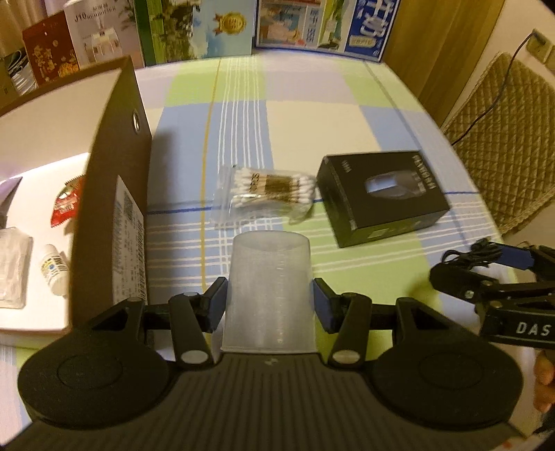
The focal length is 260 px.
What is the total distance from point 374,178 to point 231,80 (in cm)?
27.5

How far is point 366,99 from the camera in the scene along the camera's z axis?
1.206 ft

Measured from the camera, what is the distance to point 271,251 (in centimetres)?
14.2

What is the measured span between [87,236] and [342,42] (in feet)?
1.762

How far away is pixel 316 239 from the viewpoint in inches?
9.31

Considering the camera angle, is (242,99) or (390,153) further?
(242,99)

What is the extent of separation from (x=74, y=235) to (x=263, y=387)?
0.103m

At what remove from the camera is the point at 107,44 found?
1.006 ft

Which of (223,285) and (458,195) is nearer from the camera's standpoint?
(223,285)

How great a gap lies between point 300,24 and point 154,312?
51.4 cm

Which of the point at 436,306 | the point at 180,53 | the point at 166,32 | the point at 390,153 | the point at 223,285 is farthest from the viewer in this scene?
the point at 180,53

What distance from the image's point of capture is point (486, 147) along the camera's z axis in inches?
21.52

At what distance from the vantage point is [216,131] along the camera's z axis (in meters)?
0.297

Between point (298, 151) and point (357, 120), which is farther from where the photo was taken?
point (357, 120)

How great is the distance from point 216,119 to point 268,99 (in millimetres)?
83

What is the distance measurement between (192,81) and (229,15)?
0.135m

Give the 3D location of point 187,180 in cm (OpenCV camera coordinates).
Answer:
(-8.7, -4.1, 25.7)

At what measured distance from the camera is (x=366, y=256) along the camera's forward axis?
0.758ft

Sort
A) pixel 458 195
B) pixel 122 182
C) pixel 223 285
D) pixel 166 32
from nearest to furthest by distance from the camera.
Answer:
1. pixel 223 285
2. pixel 122 182
3. pixel 458 195
4. pixel 166 32

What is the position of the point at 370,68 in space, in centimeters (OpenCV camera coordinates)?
(20.4, -31.3, 43.8)

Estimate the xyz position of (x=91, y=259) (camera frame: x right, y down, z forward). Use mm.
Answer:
(-89, 19, 105)

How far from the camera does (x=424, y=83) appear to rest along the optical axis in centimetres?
62.1

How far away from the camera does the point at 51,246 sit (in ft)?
0.597
